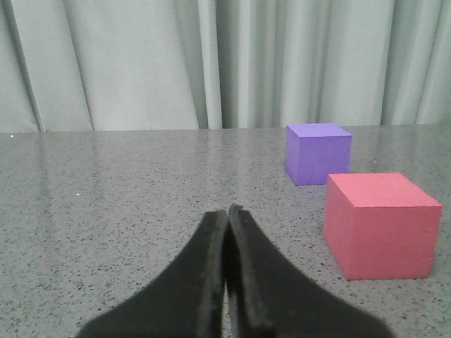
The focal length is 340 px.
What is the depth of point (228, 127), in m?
0.682
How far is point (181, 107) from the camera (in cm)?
64.7
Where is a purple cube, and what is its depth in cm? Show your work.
Location: (318, 147)
Opposite edges: (285, 154), (349, 154)
Size in pixels = 349 - 285 = 64 px
Physical size ~ 7.9 cm
Distance from the camera = focal length * physical size / size in pixels = 340 * 7.9 / 64 = 42.0 cm
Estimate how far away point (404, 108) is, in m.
0.668
